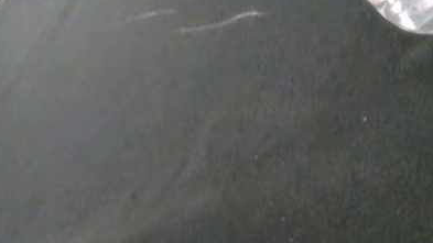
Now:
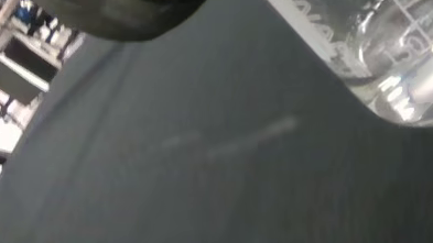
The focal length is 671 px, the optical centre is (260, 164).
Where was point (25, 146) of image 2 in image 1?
[8, 3]
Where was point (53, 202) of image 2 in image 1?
[35, 60]
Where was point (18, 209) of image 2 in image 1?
[1, 62]
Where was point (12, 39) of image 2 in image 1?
out of view
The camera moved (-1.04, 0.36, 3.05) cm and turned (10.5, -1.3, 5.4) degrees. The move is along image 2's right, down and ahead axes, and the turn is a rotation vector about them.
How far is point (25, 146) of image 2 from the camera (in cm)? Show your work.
In image 1: (8, 3)
Lens distortion: small
With the camera's turn undone = (8, 3) rotated by (-10.5, 1.3, -5.4) degrees = (23, 152)
Shift in y = 152 − 146 = 6 px, too small to triangulate
Depth ≈ 65.6 cm
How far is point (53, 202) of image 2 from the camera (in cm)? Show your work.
In image 1: (35, 60)
Lens distortion: small
With the camera's turn undone = (35, 60) rotated by (-10.5, 1.3, -5.4) degrees = (51, 204)
Shift in x = 51 − 53 = -2 px, too small to triangulate
Depth ≈ 43.2 cm
